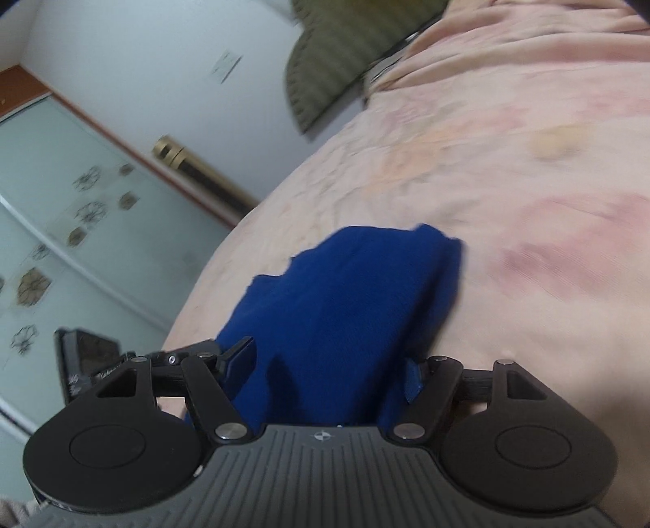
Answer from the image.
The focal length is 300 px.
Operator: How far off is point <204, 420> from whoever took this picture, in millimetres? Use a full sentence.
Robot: The camera sees point <204, 420> at a depth of 59 mm.
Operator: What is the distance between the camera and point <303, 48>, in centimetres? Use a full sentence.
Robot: Relative to the camera, point <303, 48> sits at a depth of 105.1 cm.
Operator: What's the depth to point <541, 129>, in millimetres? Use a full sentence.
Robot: The z-distance from the camera to point <541, 129> is 126 mm.
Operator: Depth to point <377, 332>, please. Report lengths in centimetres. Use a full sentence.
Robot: The camera sees point <377, 332> at a depth of 12.5 cm.
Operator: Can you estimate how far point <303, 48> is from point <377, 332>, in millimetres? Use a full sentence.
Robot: The Euclidean distance from point <377, 332> to point <303, 48> measures 1367 mm.
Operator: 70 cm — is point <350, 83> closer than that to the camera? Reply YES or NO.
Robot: NO
